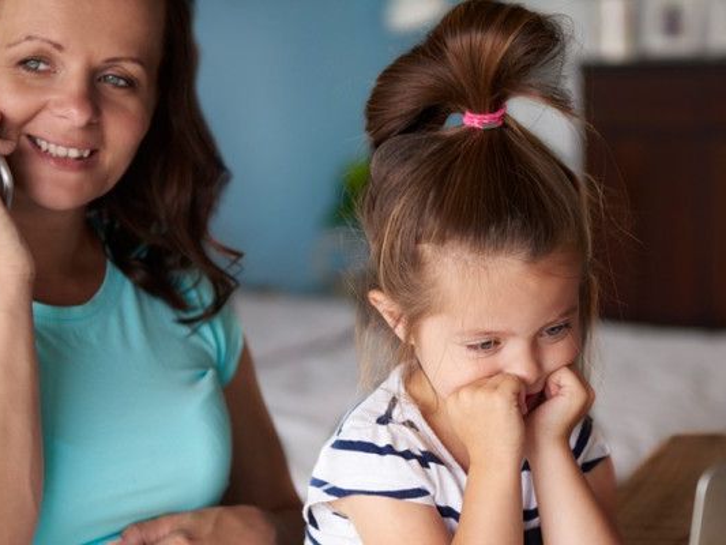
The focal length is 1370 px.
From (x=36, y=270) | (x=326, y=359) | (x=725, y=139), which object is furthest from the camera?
(x=725, y=139)

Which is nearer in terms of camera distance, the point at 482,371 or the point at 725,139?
the point at 482,371

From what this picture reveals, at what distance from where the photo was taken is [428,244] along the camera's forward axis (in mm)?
1243

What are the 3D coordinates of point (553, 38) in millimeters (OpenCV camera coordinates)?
(176, -215, 1264)

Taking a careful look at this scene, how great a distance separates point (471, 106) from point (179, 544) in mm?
547

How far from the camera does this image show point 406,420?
4.26 feet

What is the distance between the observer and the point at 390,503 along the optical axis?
4.00 ft

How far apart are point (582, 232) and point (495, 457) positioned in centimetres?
23

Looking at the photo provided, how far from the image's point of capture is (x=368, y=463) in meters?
1.24

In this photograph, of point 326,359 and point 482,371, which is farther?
point 326,359

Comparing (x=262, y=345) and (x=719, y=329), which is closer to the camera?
(x=262, y=345)

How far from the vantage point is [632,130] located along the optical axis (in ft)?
15.8

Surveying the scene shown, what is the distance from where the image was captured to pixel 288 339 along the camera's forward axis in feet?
11.6

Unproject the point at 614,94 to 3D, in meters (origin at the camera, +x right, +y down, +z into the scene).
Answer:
(0.88, -0.62, 4.79)

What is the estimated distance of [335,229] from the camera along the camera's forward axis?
4.82m

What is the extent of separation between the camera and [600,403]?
9.43ft

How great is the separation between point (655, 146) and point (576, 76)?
1.35ft

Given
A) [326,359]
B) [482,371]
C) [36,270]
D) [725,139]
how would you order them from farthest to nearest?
[725,139], [326,359], [36,270], [482,371]

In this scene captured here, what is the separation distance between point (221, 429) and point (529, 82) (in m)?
0.55

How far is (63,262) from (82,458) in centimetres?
27

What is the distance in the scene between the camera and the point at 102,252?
1.67 meters

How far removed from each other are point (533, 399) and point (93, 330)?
525 mm

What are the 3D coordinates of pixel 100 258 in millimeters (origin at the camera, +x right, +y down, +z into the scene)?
(-318, -17, 1657)
